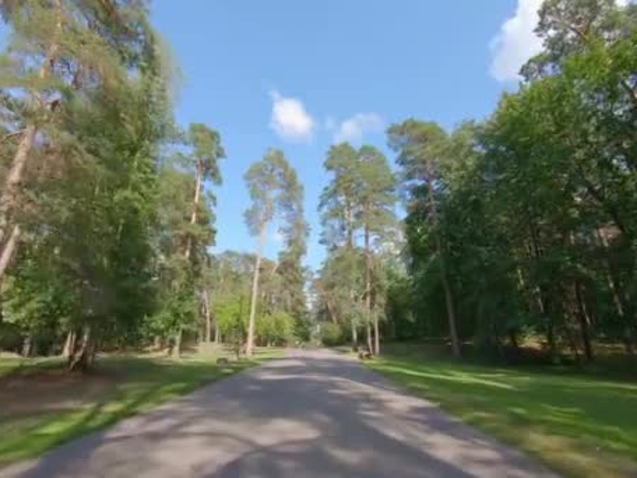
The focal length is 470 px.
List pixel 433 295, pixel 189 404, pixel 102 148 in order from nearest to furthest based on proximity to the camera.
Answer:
1. pixel 189 404
2. pixel 102 148
3. pixel 433 295

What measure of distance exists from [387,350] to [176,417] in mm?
33926

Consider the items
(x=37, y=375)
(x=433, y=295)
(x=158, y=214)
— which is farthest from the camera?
(x=433, y=295)

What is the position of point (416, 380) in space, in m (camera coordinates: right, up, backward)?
(2.99, -4.32, -14.36)

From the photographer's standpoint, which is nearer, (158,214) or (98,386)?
(98,386)

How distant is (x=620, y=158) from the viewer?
22286 millimetres

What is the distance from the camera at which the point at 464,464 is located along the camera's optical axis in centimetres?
513

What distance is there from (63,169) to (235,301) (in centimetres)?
5170

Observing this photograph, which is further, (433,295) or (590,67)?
(433,295)

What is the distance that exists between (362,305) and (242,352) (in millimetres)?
11293

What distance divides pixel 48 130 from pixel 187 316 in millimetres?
15496

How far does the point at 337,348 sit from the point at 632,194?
122 ft

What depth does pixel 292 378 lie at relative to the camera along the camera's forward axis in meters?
14.7

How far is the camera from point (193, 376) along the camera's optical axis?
15.2 m

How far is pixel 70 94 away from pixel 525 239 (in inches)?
1128

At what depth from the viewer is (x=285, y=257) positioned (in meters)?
45.0

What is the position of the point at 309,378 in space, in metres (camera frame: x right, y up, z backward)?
(-0.29, -4.32, -14.56)

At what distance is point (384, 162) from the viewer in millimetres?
38036

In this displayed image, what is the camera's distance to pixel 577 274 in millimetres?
25387

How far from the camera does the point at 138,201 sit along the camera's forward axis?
16.0 metres

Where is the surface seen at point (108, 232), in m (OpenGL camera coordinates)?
(-6.22, 0.18, -13.69)

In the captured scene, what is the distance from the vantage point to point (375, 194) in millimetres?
36571

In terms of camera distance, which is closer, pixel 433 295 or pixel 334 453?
pixel 334 453
